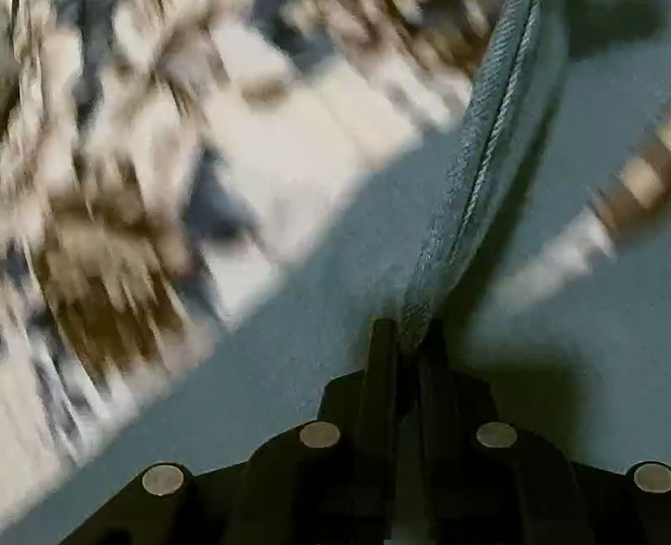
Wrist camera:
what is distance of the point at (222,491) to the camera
7 centimeters.
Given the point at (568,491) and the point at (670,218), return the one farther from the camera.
The point at (670,218).
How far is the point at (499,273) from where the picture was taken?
13 centimeters.
